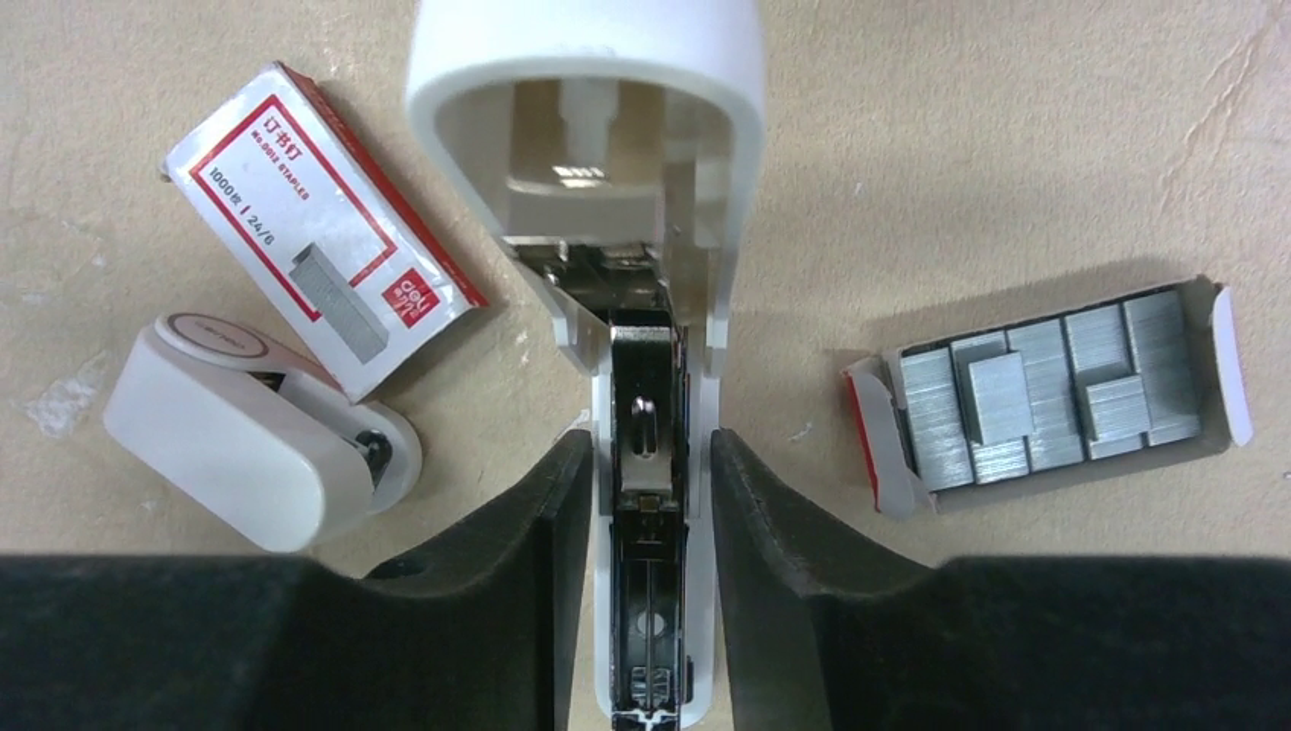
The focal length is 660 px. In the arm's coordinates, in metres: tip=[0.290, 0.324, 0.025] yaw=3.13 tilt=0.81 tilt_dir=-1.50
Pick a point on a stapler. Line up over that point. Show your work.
Stapler: pixel (586, 137)
Spot straight below the gripper: (650, 444)
Gap right in the image: about 0.005 m (measured in the arm's xy plane; from this camera angle, the point appears left of the landing spot)
Gap up in the image: about 0.042 m
Image right, in the arm's axes = (cos(yaw), sin(yaw)) = (cos(3.13), sin(3.13)) = (-1.000, 0.012)
Image up, in the arm's axes = (-sin(yaw), cos(yaw)) = (-0.012, -1.000)
Move = gap right * image right + gap up * image up = 0.005 * (-1.000, 0.012) + 0.042 * (-0.012, -1.000) = (-0.006, -0.042) m
Target = tip + move = (0.290, 0.324) + (-0.006, -0.042) = (0.284, 0.282) m
Distance to move = sqrt((-0.006)^2 + (-0.042)^2) = 0.042 m
Lined up to begin with (within 0.02 m)? 0.042 >= 0.02, so no
